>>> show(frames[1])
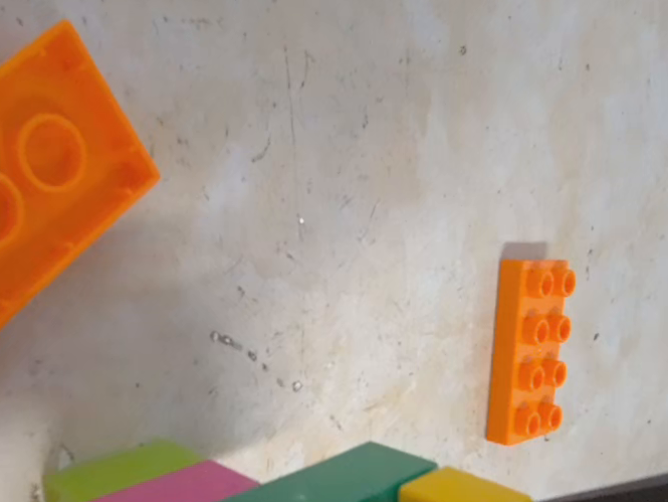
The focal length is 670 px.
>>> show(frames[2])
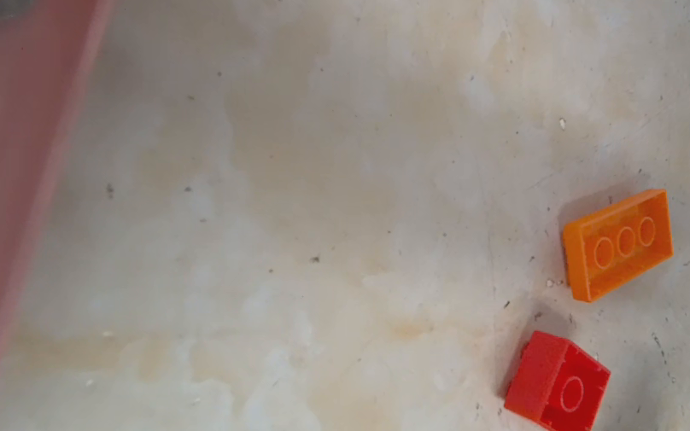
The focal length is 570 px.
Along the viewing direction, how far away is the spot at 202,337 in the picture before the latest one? around 6.3 inches
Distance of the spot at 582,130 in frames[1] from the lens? around 11.2 inches
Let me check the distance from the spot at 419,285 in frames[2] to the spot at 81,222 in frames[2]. around 4.0 inches
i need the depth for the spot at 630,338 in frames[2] around 10.1 inches
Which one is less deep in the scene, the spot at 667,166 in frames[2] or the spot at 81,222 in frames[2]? the spot at 81,222 in frames[2]
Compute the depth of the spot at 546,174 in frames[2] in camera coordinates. around 8.9 inches
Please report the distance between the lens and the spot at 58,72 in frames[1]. around 4.8 inches
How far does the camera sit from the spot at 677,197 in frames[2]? around 10.6 inches
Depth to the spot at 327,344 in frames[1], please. around 7.5 inches
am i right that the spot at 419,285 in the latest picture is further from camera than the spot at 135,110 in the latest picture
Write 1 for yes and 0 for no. 1
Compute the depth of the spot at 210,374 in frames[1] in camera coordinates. around 6.4 inches
